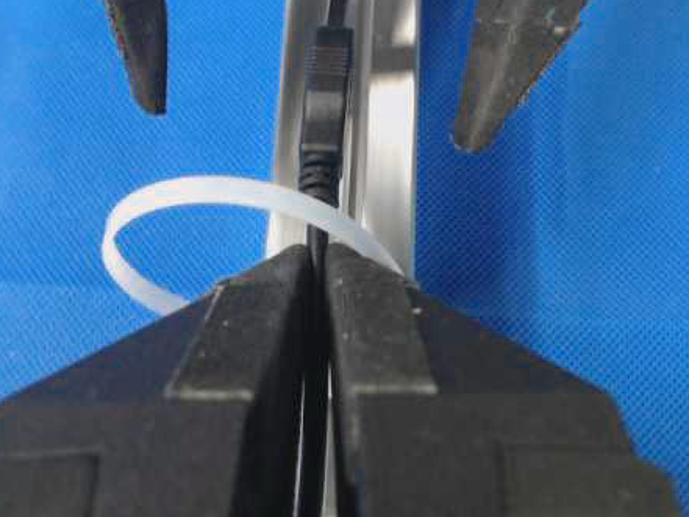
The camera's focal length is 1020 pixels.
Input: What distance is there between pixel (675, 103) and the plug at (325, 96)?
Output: Roughly 11.3 centimetres in a straight line.
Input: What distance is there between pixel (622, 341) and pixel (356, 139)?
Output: Roughly 7.1 centimetres in a straight line.
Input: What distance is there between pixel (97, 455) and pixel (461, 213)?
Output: Roughly 16.2 centimetres in a straight line.
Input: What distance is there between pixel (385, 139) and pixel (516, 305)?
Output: Roughly 4.7 centimetres in a straight line.
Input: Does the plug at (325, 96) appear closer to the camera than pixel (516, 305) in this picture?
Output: Yep.
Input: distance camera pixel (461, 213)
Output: The depth is 22.9 centimetres.
